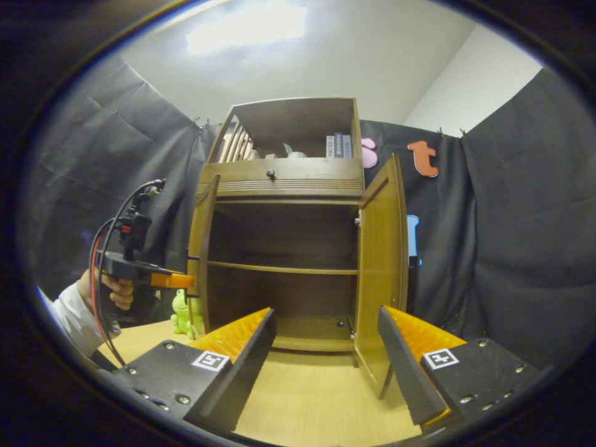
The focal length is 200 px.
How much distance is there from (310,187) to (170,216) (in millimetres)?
821

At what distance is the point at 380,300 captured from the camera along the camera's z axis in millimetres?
338

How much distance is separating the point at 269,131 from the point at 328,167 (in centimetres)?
66.8

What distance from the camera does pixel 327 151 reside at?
0.881 metres

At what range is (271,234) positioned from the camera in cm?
99.9

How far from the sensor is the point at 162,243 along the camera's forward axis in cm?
89.0

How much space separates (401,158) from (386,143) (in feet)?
0.512

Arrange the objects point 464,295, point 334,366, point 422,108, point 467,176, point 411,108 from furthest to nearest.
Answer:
1. point 411,108
2. point 422,108
3. point 467,176
4. point 464,295
5. point 334,366

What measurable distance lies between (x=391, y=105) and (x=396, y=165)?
254.1cm

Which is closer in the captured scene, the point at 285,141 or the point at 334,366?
the point at 334,366

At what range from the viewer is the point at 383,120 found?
226.2 centimetres

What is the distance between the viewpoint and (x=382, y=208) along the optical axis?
0.367 metres

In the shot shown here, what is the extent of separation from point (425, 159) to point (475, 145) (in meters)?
0.436

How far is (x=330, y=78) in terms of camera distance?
66.08 inches

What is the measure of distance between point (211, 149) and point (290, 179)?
40.9 centimetres

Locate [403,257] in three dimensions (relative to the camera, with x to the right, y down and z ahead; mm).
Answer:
(152, 57, 255)

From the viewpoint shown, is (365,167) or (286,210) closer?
(286,210)

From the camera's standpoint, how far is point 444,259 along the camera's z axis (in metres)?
0.841

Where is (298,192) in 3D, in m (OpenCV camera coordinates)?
(0.000, -0.111, 0.613)

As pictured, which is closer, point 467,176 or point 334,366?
point 334,366

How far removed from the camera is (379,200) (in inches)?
15.42

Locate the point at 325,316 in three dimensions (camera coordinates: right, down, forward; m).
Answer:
(0.124, 0.526, 0.880)

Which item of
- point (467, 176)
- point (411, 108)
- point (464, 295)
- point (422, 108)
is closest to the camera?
point (464, 295)
